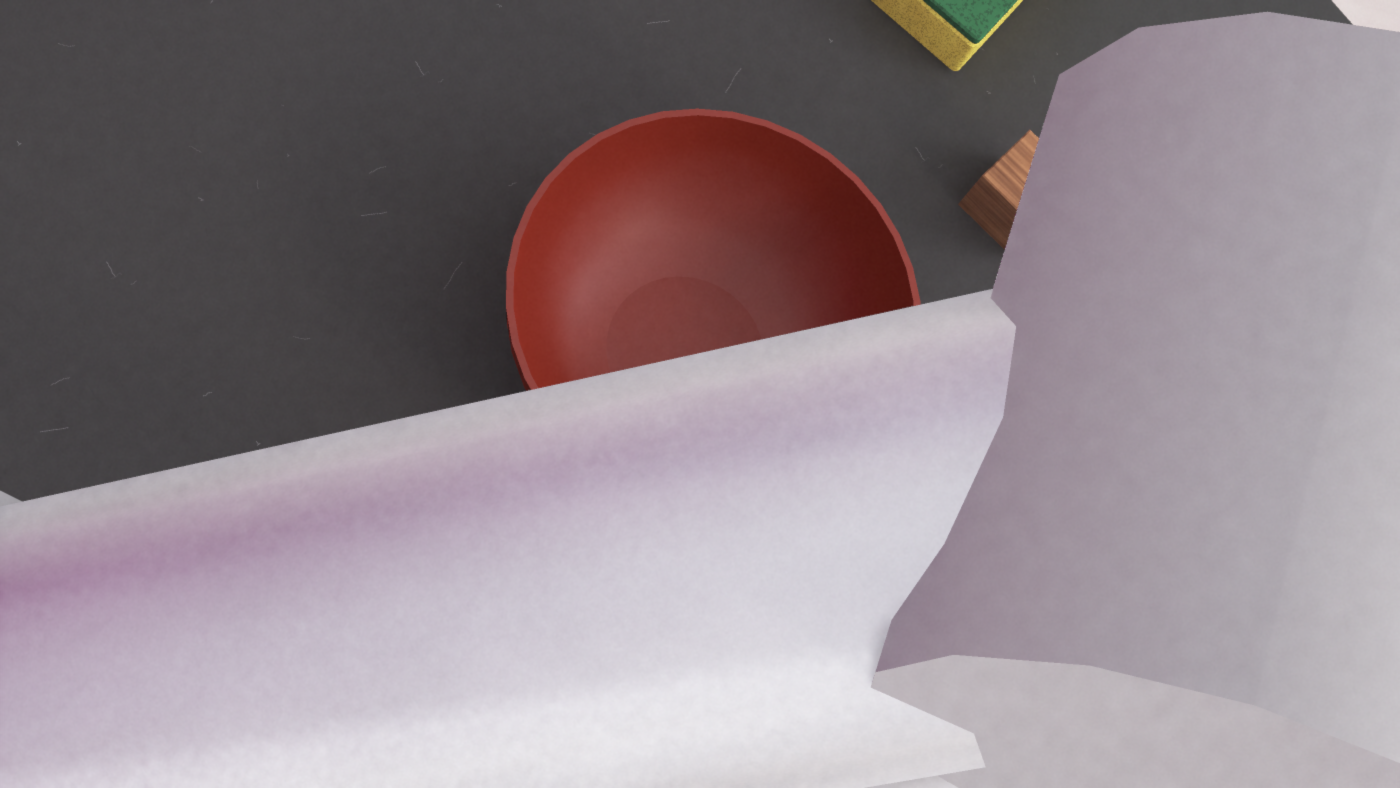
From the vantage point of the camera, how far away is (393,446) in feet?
1.423

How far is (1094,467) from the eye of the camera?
369mm

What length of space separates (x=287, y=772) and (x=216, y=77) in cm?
64.3

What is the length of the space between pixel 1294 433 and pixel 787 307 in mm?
676

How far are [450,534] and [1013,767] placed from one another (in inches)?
4.17

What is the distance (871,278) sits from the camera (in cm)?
101.1

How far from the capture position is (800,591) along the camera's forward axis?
394 mm

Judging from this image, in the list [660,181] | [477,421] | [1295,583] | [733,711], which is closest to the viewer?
[1295,583]

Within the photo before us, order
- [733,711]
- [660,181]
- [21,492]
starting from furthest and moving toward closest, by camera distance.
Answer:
[660,181] > [21,492] > [733,711]

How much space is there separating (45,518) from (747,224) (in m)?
0.604

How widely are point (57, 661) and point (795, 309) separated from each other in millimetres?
629

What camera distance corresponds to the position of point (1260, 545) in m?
0.354

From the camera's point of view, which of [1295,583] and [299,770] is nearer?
[1295,583]

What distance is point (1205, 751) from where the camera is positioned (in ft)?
1.215

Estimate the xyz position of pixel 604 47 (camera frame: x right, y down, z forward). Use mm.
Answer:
(-43, -155, 1062)

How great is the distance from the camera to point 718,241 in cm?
103.4

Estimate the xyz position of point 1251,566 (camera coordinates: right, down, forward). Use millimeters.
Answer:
(82, 26, 353)

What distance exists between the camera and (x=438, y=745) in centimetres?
41.3

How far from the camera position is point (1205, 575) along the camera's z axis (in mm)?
354

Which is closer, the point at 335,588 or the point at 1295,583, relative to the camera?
the point at 1295,583

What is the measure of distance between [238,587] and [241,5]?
0.650 metres

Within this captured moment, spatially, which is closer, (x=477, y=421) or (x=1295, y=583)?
(x=1295, y=583)

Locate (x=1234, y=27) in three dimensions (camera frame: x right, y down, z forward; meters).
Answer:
(0.089, -0.061, 0.397)
